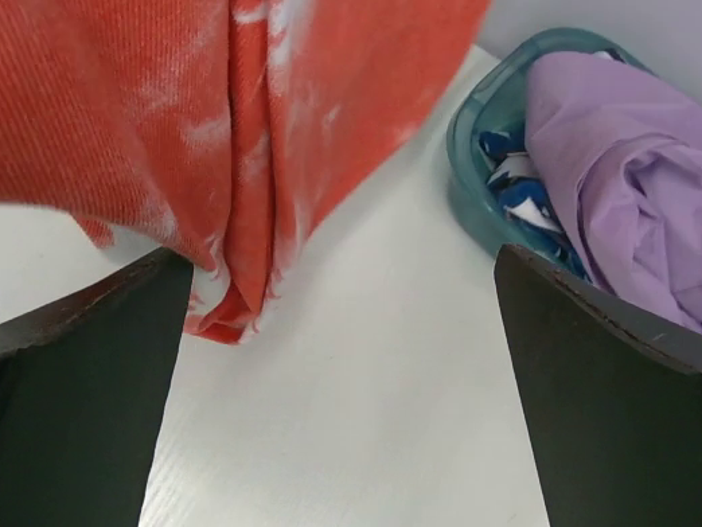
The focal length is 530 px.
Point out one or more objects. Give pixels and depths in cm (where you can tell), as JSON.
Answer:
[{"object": "round teal basin", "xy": [476, 174]}, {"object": "blue-white-red patterned trousers", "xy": [517, 187], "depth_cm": 29.6}, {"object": "plain lavender trousers", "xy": [651, 180], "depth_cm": 27.4}]

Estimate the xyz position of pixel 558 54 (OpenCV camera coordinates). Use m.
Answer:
(0.141, -0.141, 0.348)

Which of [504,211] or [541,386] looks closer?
[541,386]

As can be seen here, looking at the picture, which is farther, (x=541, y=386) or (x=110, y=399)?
(x=541, y=386)

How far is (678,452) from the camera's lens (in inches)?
2.88

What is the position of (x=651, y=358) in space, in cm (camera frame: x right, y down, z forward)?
(4.5, 1.4, 7.9)

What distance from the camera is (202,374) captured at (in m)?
0.332

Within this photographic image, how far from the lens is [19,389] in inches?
2.80

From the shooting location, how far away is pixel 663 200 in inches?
10.83

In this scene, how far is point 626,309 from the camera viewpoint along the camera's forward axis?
9.9cm

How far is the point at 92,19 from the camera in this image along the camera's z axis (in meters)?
0.082

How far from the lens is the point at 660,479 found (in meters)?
0.077

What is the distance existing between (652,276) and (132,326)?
0.856 ft

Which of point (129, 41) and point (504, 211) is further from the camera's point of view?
point (504, 211)

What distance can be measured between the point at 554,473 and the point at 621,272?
185 millimetres

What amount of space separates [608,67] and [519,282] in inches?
10.89

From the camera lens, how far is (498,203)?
31.3 centimetres
